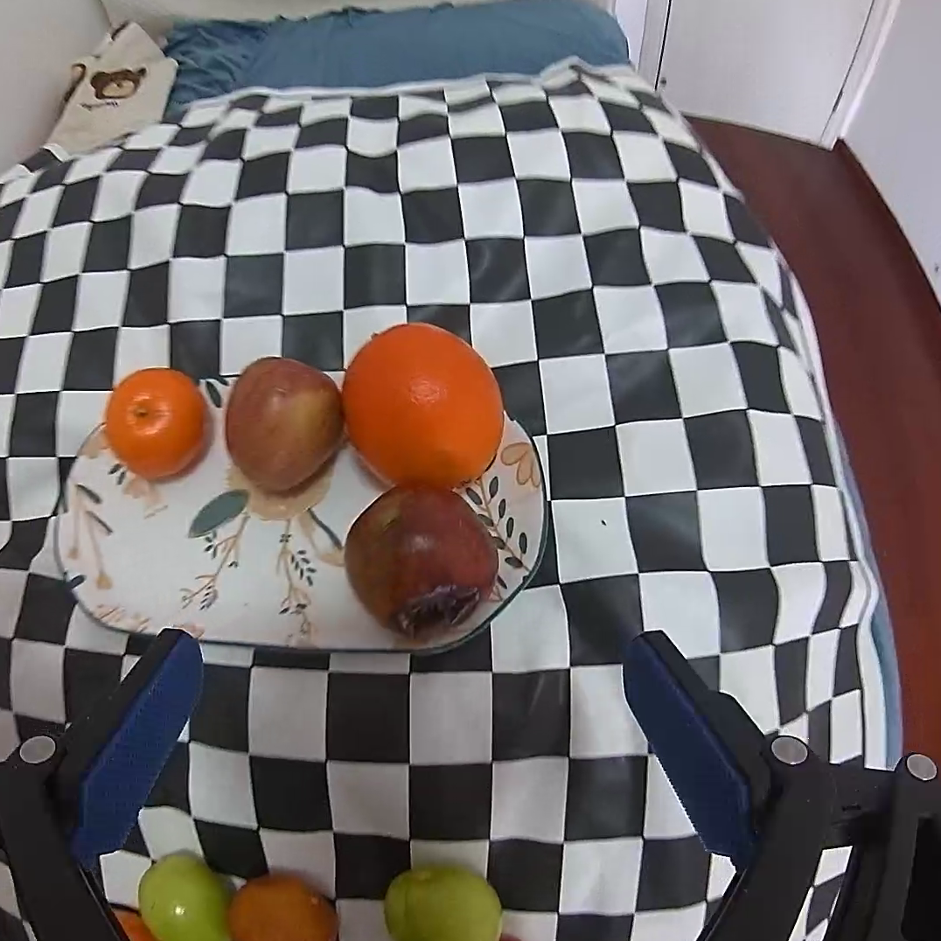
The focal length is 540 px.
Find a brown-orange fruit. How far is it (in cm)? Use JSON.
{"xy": [285, 408], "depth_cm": 25.1}
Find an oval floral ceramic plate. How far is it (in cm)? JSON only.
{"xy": [207, 554], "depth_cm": 28.3}
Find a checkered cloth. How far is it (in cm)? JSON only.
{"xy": [553, 219], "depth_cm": 30.8}
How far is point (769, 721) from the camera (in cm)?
20.9
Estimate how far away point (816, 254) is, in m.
1.204
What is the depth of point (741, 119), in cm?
140.4
